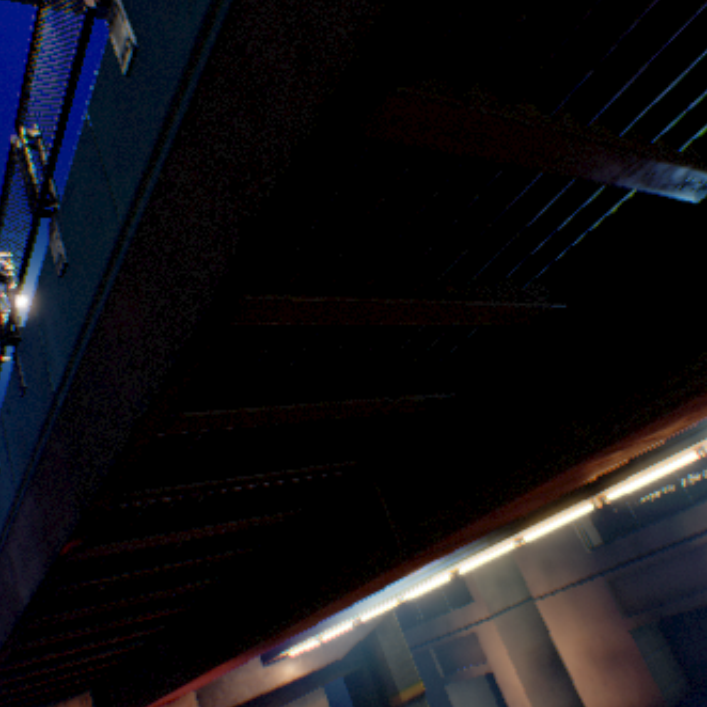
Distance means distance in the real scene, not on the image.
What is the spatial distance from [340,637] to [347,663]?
1832 millimetres

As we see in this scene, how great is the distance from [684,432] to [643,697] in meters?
24.6

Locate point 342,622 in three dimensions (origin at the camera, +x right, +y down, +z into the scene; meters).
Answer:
(-0.30, 7.62, 19.89)

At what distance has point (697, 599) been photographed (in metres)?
27.8

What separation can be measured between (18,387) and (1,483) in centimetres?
224

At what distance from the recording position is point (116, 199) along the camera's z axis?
533cm

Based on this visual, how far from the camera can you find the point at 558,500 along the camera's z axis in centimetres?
1316

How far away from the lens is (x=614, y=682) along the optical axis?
3138 centimetres

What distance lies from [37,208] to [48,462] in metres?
2.99

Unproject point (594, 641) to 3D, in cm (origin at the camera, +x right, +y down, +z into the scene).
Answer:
(1109, 1314, 3195)

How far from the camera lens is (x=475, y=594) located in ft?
122

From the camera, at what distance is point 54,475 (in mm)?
7745

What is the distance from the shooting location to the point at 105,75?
5284 millimetres

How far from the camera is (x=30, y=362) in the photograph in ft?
26.4

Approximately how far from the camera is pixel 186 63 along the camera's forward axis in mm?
4146

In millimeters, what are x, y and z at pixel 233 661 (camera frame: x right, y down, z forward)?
(-2423, 6200, 14208)
